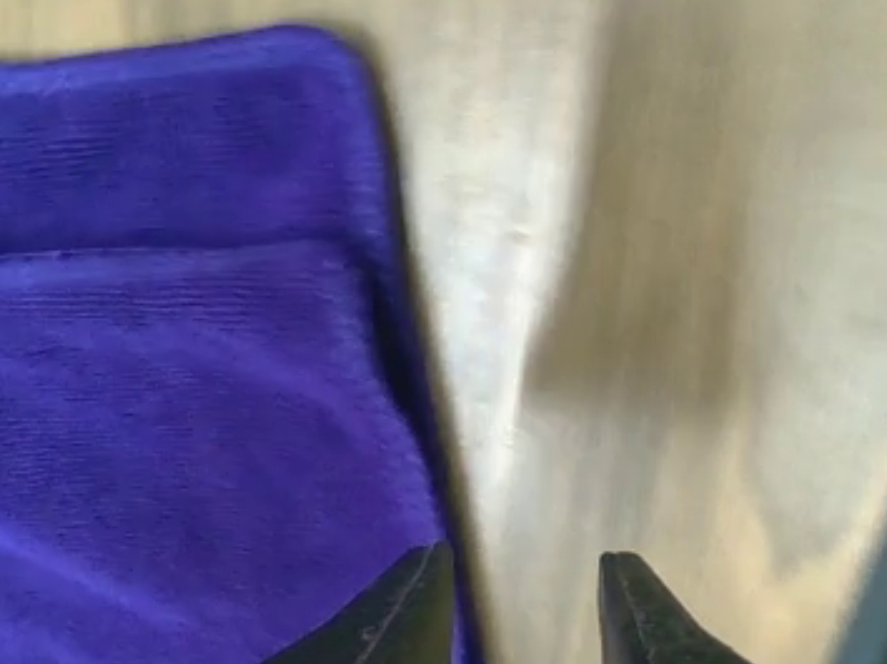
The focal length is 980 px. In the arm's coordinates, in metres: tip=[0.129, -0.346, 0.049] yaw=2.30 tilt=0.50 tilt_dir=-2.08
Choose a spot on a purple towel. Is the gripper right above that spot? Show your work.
Purple towel: at (93, 424)
Going straight down, the gripper lands at: (563, 472)
Offset right in the picture ≈ -0.088 m
Offset up in the picture ≈ 0.008 m
Picture right, in the arm's axes = (cos(yaw), sin(yaw)) = (cos(2.30), sin(2.30)) = (-0.666, 0.746)
Picture up, in the arm's axes = (-sin(yaw), cos(yaw)) = (-0.746, -0.666)
Move = offset right × picture right + offset up × picture up = -0.088 × (-0.666, 0.746) + 0.008 × (-0.746, -0.666) = (0.053, -0.071) m
New position = tip + move = (0.129, -0.346) + (0.053, -0.071) = (0.182, -0.417) m
Length of the move = √(0.053² + (-0.071)²) = 0.089 m
Lined up (within 0.02 m)? 0.089 ≥ 0.02, so no
